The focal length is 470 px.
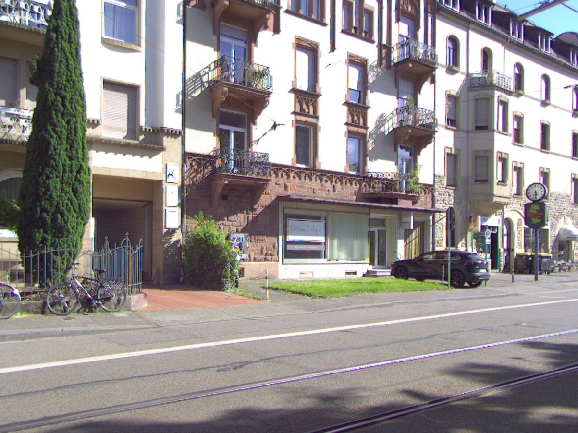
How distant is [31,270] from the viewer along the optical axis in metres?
10.3

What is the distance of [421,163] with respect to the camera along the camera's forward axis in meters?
28.7

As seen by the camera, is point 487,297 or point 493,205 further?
point 493,205

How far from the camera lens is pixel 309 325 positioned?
378 inches

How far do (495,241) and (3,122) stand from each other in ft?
98.9

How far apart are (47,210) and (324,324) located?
6628 millimetres

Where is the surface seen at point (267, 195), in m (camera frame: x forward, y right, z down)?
(21.37, -1.00, -0.91)

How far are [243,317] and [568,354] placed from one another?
5.95 metres

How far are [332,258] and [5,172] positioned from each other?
15.2 m

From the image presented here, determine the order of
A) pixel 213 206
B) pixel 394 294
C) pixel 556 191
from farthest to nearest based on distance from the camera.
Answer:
pixel 556 191 > pixel 213 206 > pixel 394 294

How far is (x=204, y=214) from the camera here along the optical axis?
694 inches

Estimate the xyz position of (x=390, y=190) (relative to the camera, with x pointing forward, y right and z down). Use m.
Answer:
(25.42, 5.13, -1.27)

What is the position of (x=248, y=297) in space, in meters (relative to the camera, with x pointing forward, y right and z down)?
(13.53, -1.18, 2.25)

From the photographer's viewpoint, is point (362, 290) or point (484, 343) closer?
point (484, 343)

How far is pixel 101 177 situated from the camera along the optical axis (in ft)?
56.2

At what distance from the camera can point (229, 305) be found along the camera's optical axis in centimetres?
1204

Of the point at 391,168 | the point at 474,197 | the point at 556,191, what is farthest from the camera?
the point at 556,191

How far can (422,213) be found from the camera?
1125 inches

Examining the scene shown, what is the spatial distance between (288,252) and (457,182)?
12.1 metres

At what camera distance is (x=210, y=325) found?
9.18 meters

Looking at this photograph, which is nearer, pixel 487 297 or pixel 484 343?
pixel 484 343

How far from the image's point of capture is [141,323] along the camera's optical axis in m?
9.34

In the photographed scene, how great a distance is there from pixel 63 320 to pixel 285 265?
13607 mm
